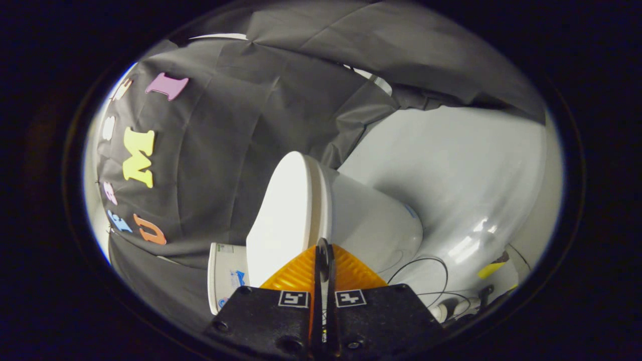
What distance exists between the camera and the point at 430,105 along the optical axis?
0.507 meters

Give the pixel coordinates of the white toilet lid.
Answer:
(281, 220)

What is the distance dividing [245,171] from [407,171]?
2.874ft

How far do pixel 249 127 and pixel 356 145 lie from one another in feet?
2.219

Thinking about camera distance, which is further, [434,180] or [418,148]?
[418,148]

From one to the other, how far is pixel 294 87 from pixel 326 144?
47.6 cm

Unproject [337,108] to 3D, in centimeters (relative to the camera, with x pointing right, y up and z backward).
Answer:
(6.8, 49.9, -85.3)

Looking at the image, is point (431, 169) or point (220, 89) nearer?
point (431, 169)

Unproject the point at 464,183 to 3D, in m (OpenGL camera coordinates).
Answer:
(0.396, -0.001, -0.332)

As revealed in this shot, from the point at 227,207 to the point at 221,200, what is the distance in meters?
0.077

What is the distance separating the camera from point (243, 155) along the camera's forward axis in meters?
0.851

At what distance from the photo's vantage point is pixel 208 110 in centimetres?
60.9

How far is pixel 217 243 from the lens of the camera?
1.702 ft

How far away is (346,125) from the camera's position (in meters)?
0.943

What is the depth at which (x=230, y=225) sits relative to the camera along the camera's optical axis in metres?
1.029

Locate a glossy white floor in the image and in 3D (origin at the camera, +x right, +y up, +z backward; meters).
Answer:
(451, 170), at (0.395, 0.044, -0.391)

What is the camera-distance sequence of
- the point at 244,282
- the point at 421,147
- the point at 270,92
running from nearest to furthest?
the point at 244,282
the point at 421,147
the point at 270,92

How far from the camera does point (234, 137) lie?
2.541 ft

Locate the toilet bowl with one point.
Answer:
(371, 220)

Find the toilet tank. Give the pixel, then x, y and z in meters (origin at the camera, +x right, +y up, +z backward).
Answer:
(227, 280), at (-0.336, -0.383, -0.370)

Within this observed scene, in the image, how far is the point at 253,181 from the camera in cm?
96.5
